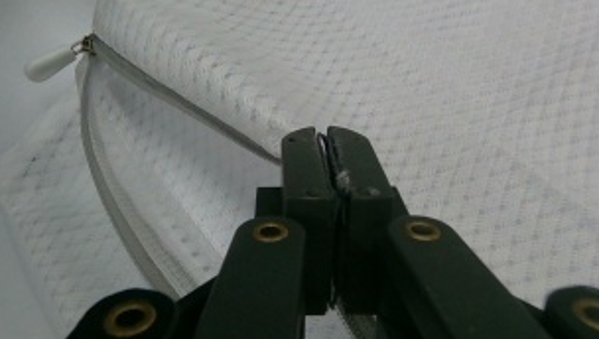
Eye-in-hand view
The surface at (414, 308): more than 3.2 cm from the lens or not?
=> Yes
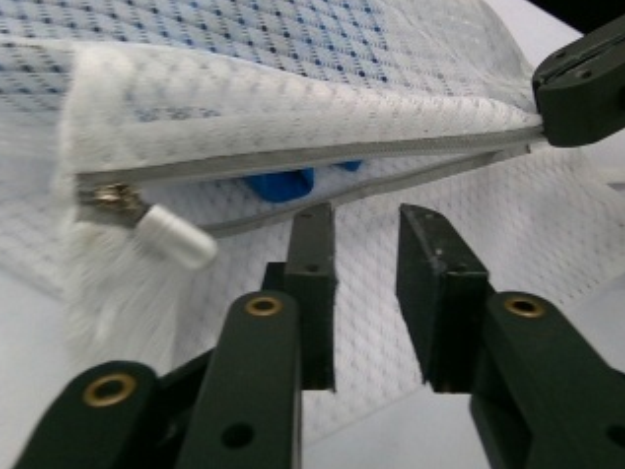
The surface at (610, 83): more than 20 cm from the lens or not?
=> No
